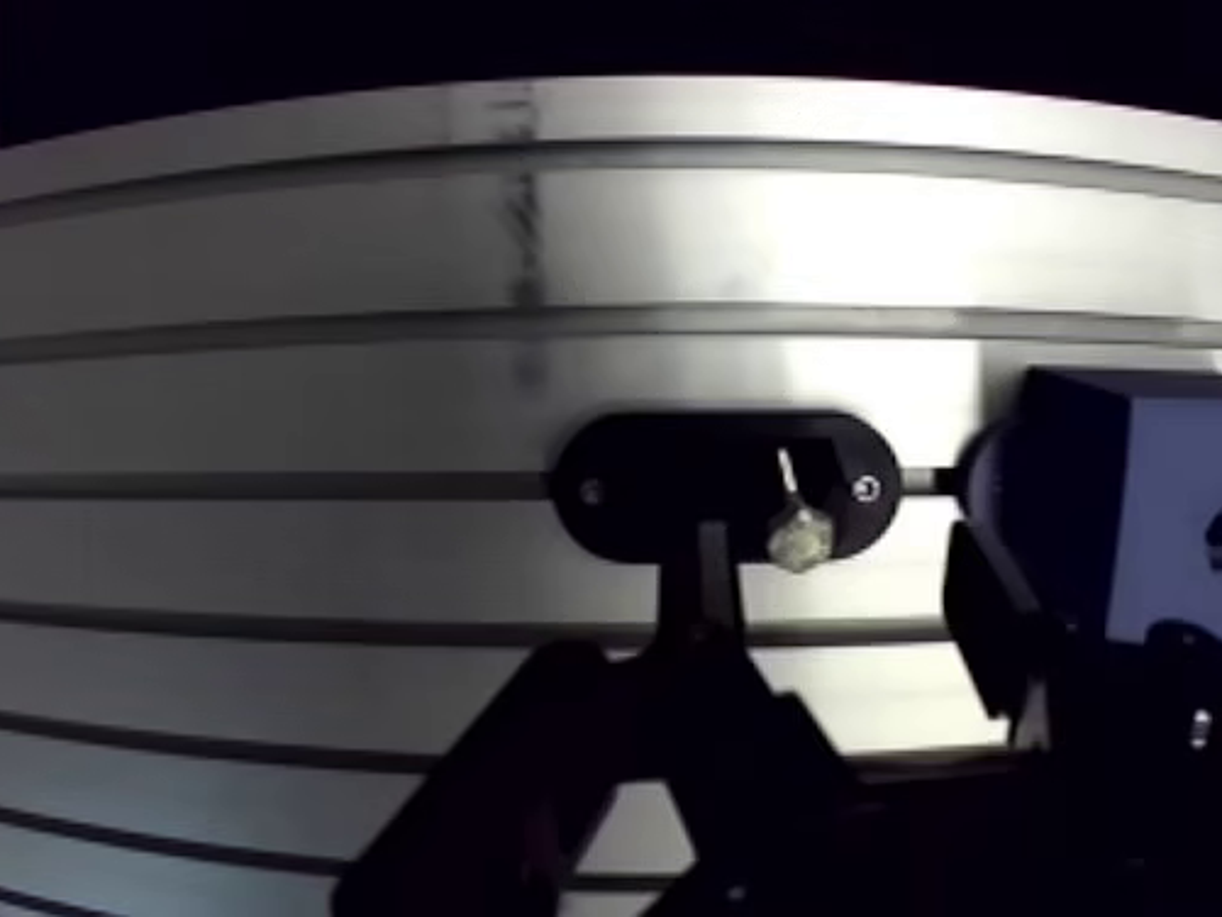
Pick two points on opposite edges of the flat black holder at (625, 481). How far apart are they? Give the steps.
True span ≈ 10.6 cm
Edge pixels: (547, 487), (903, 487)
Span in the image = 903 − 547 = 356 px
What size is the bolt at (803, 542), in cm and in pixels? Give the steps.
True span ≈ 1.7 cm
Edge pixels: (787, 569), (821, 512)
Span in the image = √((821 − 787)² + (569 − 512)²) = 66 px
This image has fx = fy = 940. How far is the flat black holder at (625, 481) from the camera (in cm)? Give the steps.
Distance = focal length × true span / span in the image = 940 × 10.6 / 356 = 28.0 cm
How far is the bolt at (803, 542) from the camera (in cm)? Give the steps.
Distance = focal length × true span / span in the image = 940 × 1.7 / 66 = 24.2 cm
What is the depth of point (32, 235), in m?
0.264
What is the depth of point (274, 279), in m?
0.270
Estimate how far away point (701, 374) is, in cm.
27.9
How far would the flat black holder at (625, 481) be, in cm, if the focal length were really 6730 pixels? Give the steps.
Distance = focal length × true span / span in the image = 6730 × 10.6 / 356 = 200.4 cm
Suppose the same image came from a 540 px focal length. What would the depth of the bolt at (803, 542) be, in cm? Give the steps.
Distance = focal length × true span / span in the image = 540 × 1.7 / 66 = 13.9 cm
